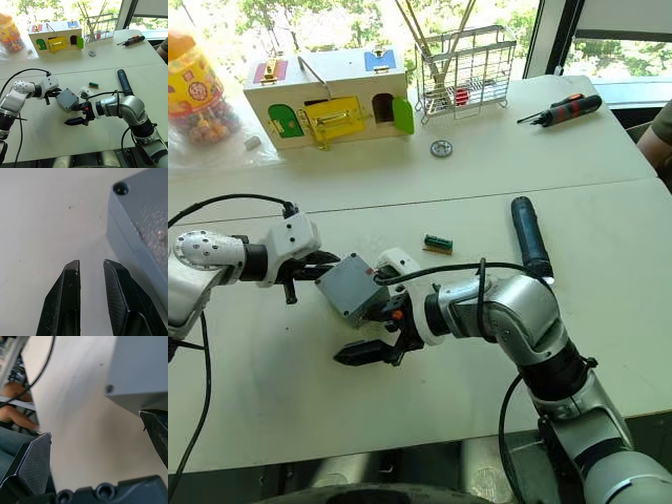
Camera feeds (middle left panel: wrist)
the depth at the lid near 161,210?
around 0.073 m
For this image, determine the depth of the spot at 47,305.
around 0.062 m
How far away from the viewer does the spot at 5,283 sit?
around 0.119 m
Please compare the spot at 6,291 and the spot at 58,289 and say which is nearer to the camera.
the spot at 58,289
